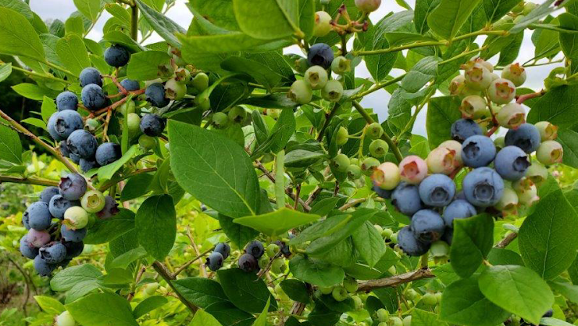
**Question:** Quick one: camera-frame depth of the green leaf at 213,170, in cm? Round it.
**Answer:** 31 centimetres

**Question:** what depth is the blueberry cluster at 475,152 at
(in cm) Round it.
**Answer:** 28 centimetres

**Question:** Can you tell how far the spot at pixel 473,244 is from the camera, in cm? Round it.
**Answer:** 27 centimetres

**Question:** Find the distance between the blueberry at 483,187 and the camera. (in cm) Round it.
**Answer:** 27 centimetres

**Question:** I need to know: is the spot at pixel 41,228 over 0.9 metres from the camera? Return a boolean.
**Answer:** false

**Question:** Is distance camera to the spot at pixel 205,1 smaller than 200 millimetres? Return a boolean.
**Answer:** false

